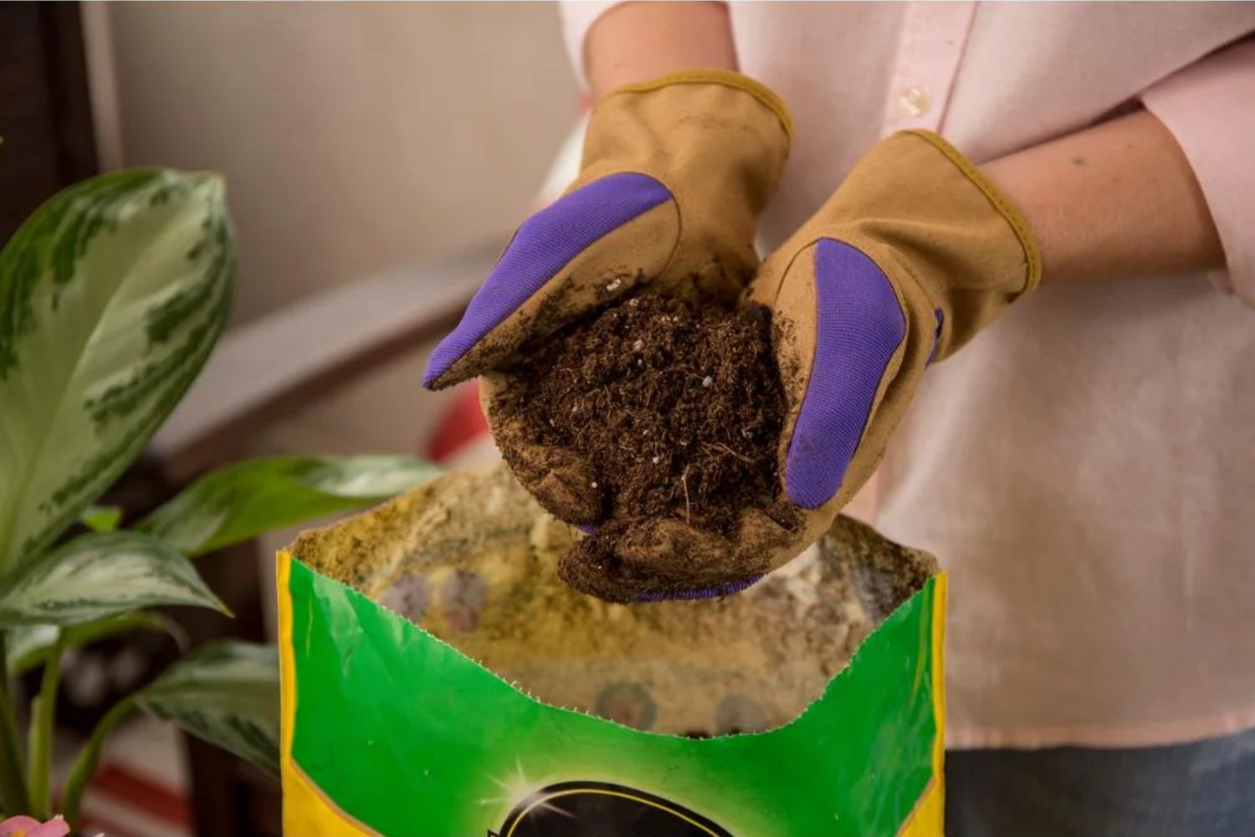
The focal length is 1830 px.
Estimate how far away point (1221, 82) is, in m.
0.76
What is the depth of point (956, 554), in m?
0.90
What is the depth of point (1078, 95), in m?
0.79
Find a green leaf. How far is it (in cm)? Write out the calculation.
Location: (278, 497)
Endpoints: (137, 527), (436, 467)
Apparent span = sqrt((436 - 137)^2 + (527 - 467)^2) = 305 px
Real span ≈ 14.1 cm
Depth = focal length * real span / apparent span = 1830 * 14.1 / 305 = 84.6 cm
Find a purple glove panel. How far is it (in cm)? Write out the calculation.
Location: (842, 369)
Endpoints: (812, 507), (863, 254)
Apparent span = sqrt((863 - 812)^2 + (507 - 254)^2) = 258 px
Real span ≈ 9.4 cm
Depth = focal length * real span / apparent span = 1830 * 9.4 / 258 = 66.7 cm
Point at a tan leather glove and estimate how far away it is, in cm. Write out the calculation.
Location: (851, 346)
Endpoints: (678, 595), (975, 170)
Apparent span = sqrt((975 - 678)^2 + (595 - 170)^2) = 518 px
Real span ≈ 19.7 cm
Depth = focal length * real span / apparent span = 1830 * 19.7 / 518 = 69.6 cm
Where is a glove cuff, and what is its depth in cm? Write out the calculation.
Location: (718, 79)
Endpoints: (610, 92), (786, 105)
Apparent span = sqrt((786 - 610)^2 + (105 - 92)^2) = 176 px
Real span ≈ 7.8 cm
Depth = focal length * real span / apparent span = 1830 * 7.8 / 176 = 81.1 cm
